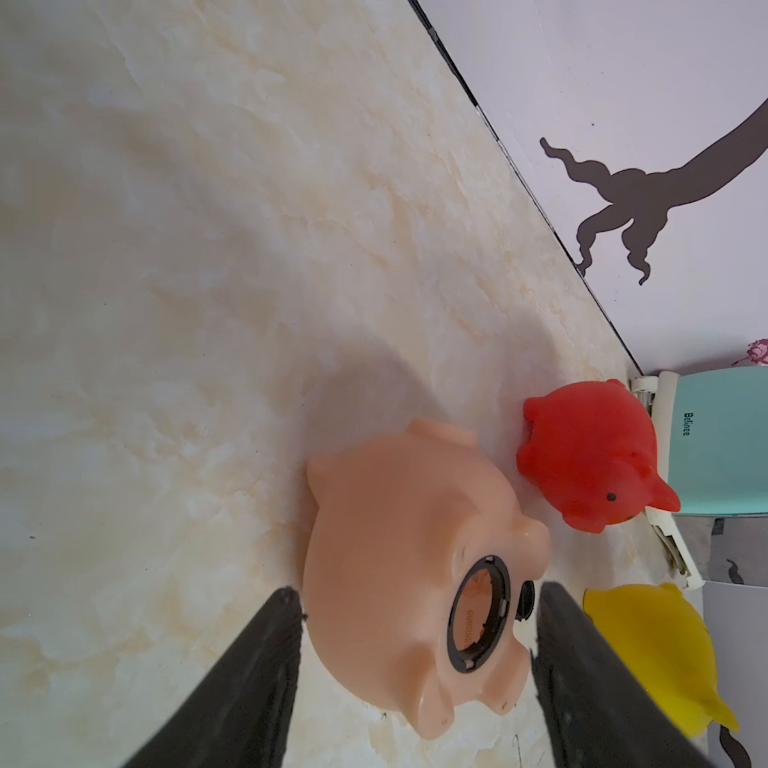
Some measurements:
[INFO] TCP to the red piggy bank @ <586, 457> along tool axis: 20.6 centimeters
[INFO] the peach-pink piggy bank @ <424, 550> offset from fingertips along pointing direction: 5.2 centimeters
[INFO] the red piggy bank @ <586, 457> left-right relation to gripper: Right
[INFO] gripper lateral delta to the peach-pink piggy bank @ <424, 550>: Right by 0.3 centimeters
